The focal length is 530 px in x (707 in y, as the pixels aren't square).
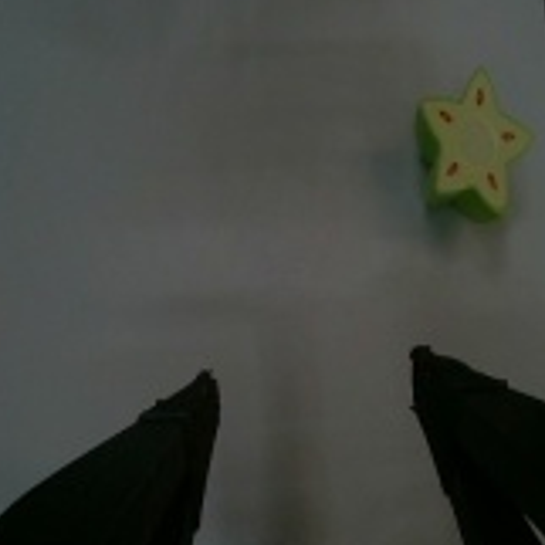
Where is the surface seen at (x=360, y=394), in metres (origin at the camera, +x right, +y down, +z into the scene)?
(0.034, 0.036, 0.204)

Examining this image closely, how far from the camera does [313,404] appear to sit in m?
0.204

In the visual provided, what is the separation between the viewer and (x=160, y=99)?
0.725ft

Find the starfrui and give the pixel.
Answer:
(478, 143)

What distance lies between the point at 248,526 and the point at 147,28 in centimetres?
15.6

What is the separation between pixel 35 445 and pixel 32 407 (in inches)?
0.41

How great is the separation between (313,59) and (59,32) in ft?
0.343

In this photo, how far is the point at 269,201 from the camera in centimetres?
21.6

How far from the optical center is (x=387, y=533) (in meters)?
0.195

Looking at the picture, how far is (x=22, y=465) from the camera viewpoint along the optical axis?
19.6cm

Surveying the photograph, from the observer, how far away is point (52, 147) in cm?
21.6

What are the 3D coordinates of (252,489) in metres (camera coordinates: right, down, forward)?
(-0.007, 0.061, 0.198)

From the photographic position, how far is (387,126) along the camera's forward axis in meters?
0.224

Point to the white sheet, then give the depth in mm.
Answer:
[245, 204], 215 mm

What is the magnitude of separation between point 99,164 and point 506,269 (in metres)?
0.168

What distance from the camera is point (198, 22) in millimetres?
228
